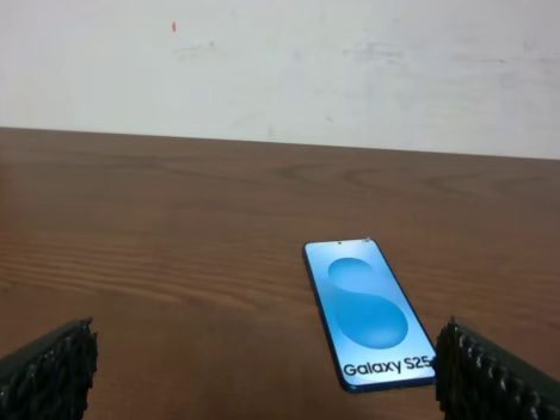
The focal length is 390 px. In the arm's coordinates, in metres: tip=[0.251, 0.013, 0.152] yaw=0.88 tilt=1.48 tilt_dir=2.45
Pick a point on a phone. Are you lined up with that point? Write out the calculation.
Phone: pixel (379, 341)
Spot straight below the gripper: below the image
Offset right in the image ≈ 0.086 m
Offset up in the image ≈ 0.131 m
Image right, in the arm's axes = (cos(yaw), sin(yaw)) = (cos(0.88), sin(0.88)) = (0.637, 0.771)
Image up, in the arm's axes = (-sin(yaw), cos(yaw)) = (-0.771, 0.637)
Move = offset right × image right + offset up × image up = 0.086 × (0.637, 0.771) + 0.131 × (-0.771, 0.637) = (-0.046, 0.150) m
Target = tip + move = (0.251, 0.013) + (-0.046, 0.150) = (0.205, 0.163) m
Length of the move = √((-0.046)² + 0.150²) = 0.157 m
Lined up (within 0.02 m)? 0.157 ≥ 0.02, so no
